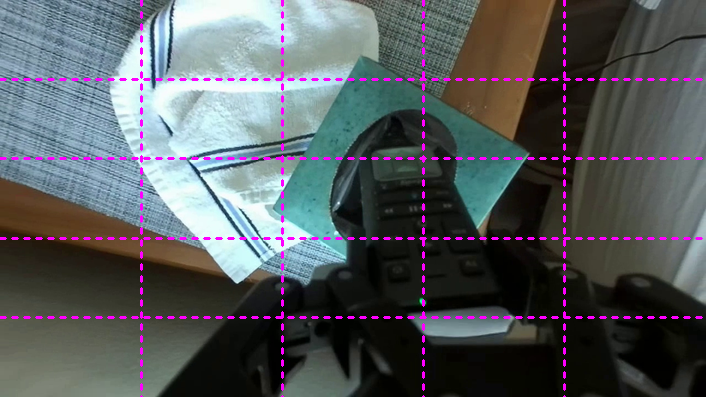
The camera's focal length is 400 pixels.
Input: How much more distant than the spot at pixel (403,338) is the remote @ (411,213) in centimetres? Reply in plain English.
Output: Compared with the spot at pixel (403,338), the remote @ (411,213) is farther from the lens by 7.8 centimetres.
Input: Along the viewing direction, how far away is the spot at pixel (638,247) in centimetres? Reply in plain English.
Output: The distance from the camera to the spot at pixel (638,247) comes out to 53.5 centimetres.
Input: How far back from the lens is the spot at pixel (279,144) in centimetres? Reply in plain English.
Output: The distance from the camera to the spot at pixel (279,144) is 34.2 centimetres.
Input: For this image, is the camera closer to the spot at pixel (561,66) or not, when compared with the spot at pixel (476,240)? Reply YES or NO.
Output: NO
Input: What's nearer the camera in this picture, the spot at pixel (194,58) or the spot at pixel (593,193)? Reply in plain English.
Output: Weighing the spot at pixel (194,58) against the spot at pixel (593,193) for camera distance, the nearer is the spot at pixel (194,58).
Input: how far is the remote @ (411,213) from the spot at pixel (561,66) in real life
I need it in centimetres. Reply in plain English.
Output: In the real scene, the spot at pixel (561,66) and the remote @ (411,213) are separated by 77.7 centimetres, point to point.
